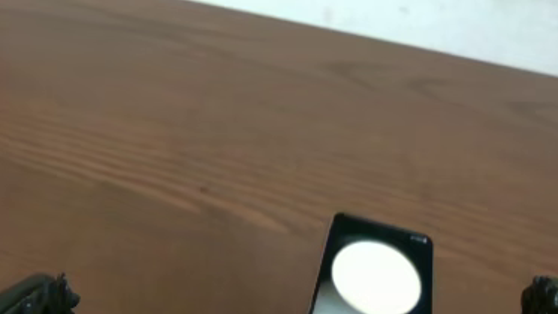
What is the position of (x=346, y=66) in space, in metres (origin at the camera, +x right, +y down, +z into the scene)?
(0.075, -0.100, 0.529)

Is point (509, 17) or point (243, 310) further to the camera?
point (509, 17)

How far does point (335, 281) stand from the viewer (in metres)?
0.293

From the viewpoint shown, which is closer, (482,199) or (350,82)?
(482,199)

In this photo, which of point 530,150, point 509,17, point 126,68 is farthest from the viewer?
point 509,17

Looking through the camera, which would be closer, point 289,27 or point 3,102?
point 3,102

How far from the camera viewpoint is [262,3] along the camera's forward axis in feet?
1.985

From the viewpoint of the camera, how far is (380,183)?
38.1cm

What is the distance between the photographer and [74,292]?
278mm

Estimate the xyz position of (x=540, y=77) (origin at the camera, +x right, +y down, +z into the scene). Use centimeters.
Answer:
(31.9, -9.7, 57.1)

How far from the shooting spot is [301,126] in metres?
0.430

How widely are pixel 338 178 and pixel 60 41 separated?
1.069ft

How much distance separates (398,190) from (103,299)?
0.221m

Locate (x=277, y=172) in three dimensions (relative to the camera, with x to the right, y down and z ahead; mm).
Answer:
(-1, 12, 377)

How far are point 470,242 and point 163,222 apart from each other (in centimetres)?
21.2

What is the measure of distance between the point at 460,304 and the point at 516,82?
0.347m

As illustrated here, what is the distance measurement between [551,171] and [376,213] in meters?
0.184

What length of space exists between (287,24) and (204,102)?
0.209m

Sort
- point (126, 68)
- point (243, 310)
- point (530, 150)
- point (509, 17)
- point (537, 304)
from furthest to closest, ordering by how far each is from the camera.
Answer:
1. point (509, 17)
2. point (126, 68)
3. point (530, 150)
4. point (243, 310)
5. point (537, 304)

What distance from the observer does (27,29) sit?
1.684 ft

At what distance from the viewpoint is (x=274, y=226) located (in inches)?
13.11

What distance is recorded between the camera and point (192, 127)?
16.15 inches

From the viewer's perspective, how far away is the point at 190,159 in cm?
37.9
